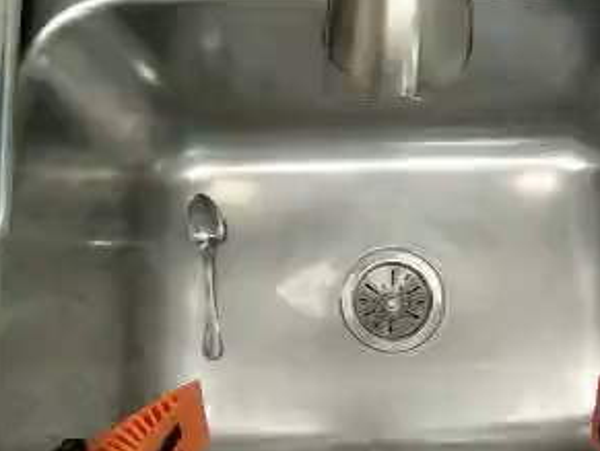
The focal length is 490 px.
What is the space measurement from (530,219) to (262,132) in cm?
30.8

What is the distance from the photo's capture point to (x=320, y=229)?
1.833 ft

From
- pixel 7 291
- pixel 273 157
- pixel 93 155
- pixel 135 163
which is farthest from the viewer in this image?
pixel 273 157

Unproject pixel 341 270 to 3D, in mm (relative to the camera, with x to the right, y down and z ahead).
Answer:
(47, 51, 549)

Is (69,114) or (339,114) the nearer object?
(69,114)

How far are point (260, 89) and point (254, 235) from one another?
156 millimetres

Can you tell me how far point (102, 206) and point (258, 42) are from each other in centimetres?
19.6

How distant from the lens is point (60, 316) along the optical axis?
41.4cm

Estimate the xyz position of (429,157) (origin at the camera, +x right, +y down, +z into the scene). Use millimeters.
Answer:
(146, -76, 548)

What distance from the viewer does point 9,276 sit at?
370mm

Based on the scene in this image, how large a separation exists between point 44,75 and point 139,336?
245mm

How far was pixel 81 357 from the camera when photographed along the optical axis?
43.1 centimetres

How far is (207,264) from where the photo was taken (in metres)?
0.56

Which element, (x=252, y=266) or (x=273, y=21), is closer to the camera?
(x=273, y=21)

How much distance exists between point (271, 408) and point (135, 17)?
0.37 m

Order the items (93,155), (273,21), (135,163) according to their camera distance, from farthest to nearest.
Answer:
(135,163) → (93,155) → (273,21)

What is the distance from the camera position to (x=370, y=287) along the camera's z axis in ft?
1.78

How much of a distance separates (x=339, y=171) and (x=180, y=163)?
0.17m

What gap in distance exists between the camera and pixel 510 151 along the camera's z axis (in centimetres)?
53.6

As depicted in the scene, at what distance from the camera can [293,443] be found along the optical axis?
50.3cm

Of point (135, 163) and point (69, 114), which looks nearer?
point (69, 114)

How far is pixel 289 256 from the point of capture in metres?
0.56

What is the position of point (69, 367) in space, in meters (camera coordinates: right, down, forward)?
(-0.177, 0.113, 0.416)
